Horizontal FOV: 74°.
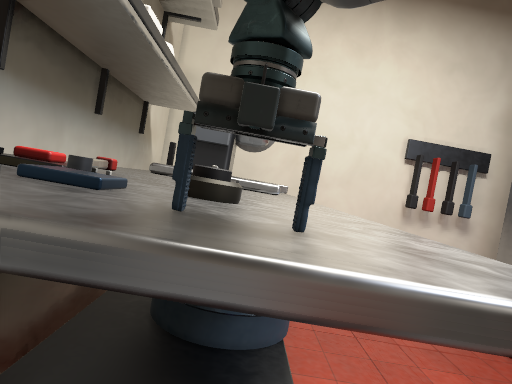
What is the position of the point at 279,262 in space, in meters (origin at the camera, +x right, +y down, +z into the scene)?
(0.013, 0.040, 0.193)

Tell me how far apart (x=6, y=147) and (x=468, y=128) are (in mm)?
3360

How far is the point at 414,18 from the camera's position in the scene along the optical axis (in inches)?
118.51

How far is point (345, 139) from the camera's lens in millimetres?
3027

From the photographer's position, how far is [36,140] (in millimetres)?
1231

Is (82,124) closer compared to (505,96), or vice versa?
(82,124)

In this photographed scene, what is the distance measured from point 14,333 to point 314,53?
111.27 inches

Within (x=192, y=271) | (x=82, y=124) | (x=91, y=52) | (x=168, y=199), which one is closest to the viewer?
(x=192, y=271)

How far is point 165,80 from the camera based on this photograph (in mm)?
1652

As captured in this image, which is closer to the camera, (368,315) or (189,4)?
(368,315)

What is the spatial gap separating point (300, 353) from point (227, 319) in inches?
38.59

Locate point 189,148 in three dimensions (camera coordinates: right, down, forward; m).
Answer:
(-0.063, -0.041, 0.325)

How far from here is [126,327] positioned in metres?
1.285

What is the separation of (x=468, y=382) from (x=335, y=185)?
1.654 meters

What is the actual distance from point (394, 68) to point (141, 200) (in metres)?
3.170

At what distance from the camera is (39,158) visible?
53.7cm

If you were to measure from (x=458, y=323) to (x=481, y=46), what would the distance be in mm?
3674

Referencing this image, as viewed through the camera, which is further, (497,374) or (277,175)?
(277,175)

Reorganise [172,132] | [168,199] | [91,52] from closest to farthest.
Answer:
1. [168,199]
2. [91,52]
3. [172,132]

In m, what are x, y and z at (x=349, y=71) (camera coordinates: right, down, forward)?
(0.823, -1.060, 3.009)

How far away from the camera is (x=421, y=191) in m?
3.060

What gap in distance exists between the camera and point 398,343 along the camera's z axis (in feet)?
7.947

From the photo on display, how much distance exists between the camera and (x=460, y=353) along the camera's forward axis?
244.3 cm
